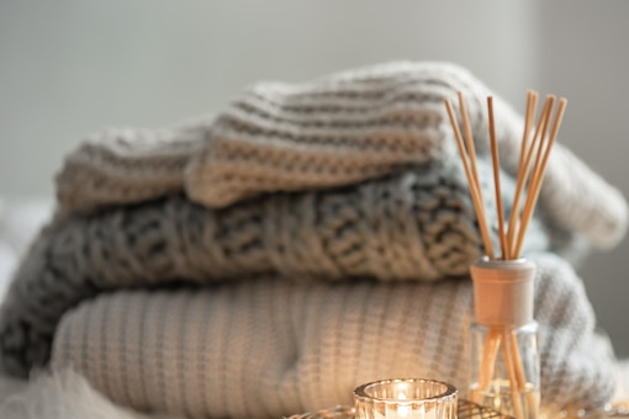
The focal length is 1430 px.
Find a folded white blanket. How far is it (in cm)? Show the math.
Pixel: (313, 343)
Endpoints: (52, 357), (604, 338)
Size in pixels = sqrt((604 - 52)^2 + (357 - 338)^2) = 552 px
Physical size: about 39.2 cm
Distance = focal length * physical size / size in pixels = 1430 * 39.2 / 552 = 101.6 cm
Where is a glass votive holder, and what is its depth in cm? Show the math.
Pixel: (406, 414)
Endpoints: (355, 417), (456, 410)
Size in pixels = sqrt((456 - 355)^2 + (417 - 410)^2) = 101 px
Physical size: about 5.8 cm
Distance = focal length * physical size / size in pixels = 1430 * 5.8 / 101 = 82.1 cm
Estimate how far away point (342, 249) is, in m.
0.99
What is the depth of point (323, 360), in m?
0.99
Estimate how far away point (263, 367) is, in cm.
101.7
